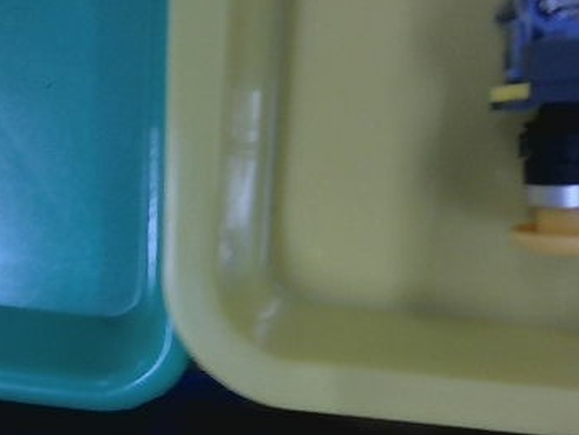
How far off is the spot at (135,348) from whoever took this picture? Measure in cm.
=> 21.7 cm
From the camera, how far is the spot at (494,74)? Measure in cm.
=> 21.4 cm
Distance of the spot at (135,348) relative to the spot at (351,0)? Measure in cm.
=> 11.3 cm
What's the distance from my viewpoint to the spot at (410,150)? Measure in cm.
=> 21.8 cm
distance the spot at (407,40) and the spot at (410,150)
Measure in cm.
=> 3.0 cm
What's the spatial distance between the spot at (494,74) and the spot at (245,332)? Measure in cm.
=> 9.8 cm
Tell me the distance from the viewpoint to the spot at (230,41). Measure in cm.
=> 19.0 cm
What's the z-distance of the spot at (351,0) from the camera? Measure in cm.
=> 21.0 cm
